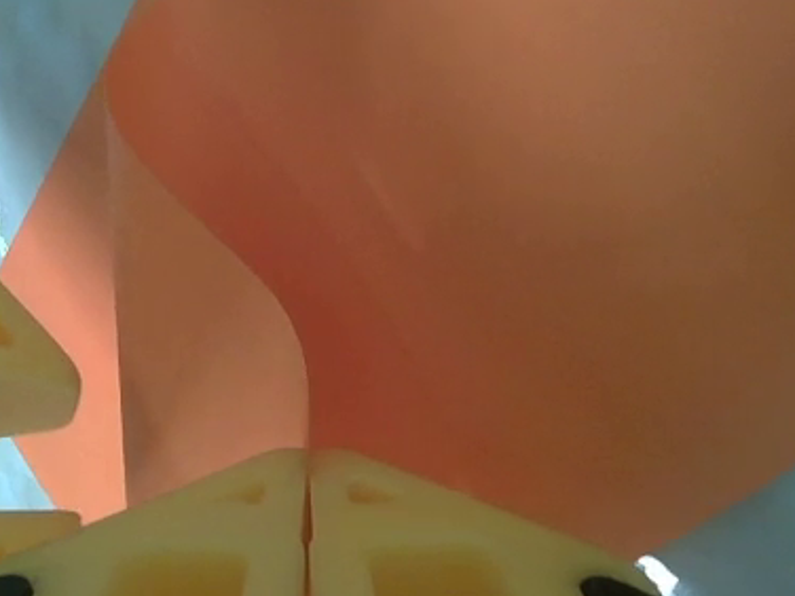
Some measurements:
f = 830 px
finger-to-sheet seen at (603, 83) gap	5 centimeters
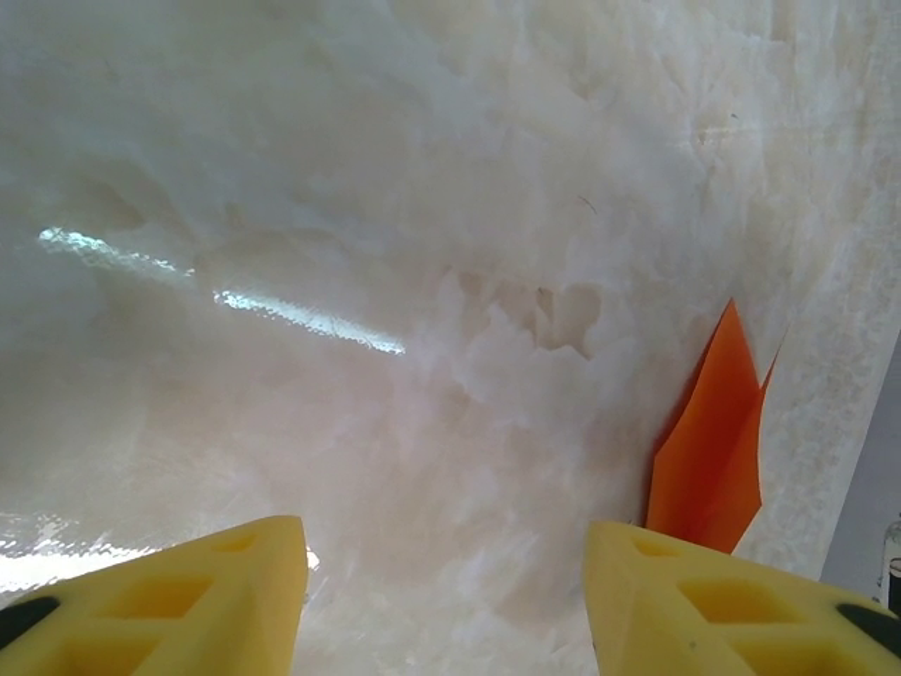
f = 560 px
finger-to-paper plane seen at (711, 451) gap	26 centimeters
